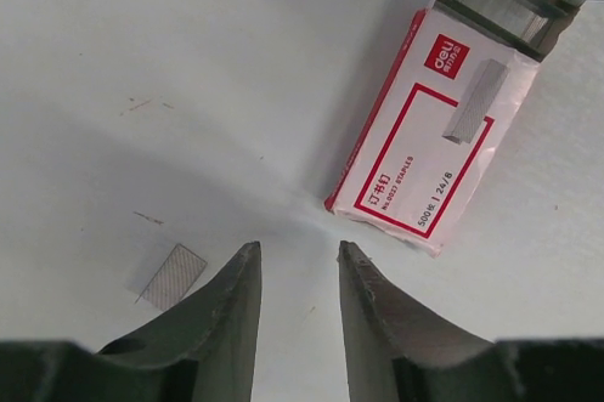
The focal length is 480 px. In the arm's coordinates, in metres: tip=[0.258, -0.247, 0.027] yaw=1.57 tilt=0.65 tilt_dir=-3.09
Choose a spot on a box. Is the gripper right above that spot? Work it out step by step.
Box: pixel (457, 85)
Going straight down, the gripper lands at: (304, 238)
Offset right in the image ≈ 0.045 m
Offset up in the image ≈ 0.050 m
Image right, in the arm's axes = (cos(yaw), sin(yaw)) = (cos(1.57), sin(1.57)) = (0.001, 1.000)
Image up, in the arm's axes = (-sin(yaw), cos(yaw)) = (-1.000, 0.001)
Move = offset right * image right + offset up * image up = 0.045 * (0.001, 1.000) + 0.050 * (-1.000, 0.001) = (-0.050, 0.045) m
Goal = tip + move = (0.258, -0.247) + (-0.050, 0.045) = (0.208, -0.202) m
Length of the move = sqrt((-0.050)^2 + 0.045^2) = 0.067 m
Lined up (within 0.02 m)? 0.067 >= 0.02, so no
